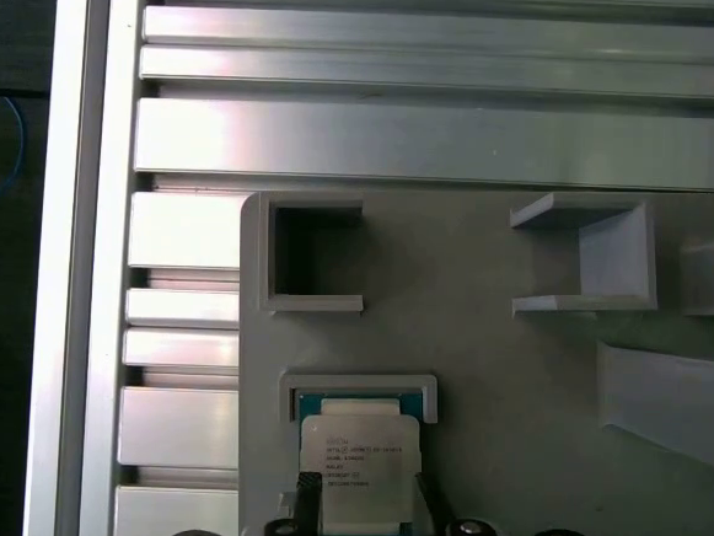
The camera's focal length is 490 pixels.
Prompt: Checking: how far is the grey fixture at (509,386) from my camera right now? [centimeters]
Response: ~18.9 centimeters

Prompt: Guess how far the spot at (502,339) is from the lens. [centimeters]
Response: ~19.1 centimeters

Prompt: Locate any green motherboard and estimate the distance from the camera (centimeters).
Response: can't see any green motherboard

